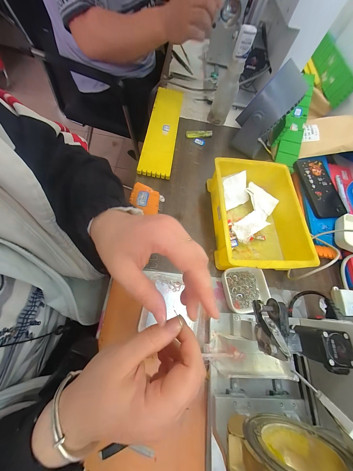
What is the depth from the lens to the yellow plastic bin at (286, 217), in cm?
36.0
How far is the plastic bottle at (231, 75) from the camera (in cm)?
45.5
